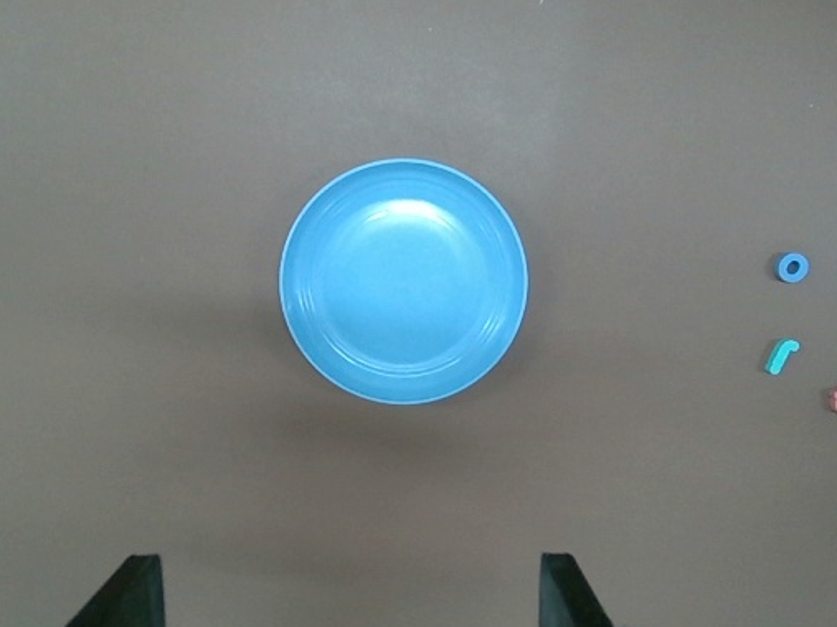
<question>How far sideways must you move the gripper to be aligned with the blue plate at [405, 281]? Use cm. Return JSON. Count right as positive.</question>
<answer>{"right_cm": 2.0}</answer>
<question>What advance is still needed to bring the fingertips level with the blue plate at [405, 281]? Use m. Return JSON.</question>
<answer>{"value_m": 0.369}</answer>
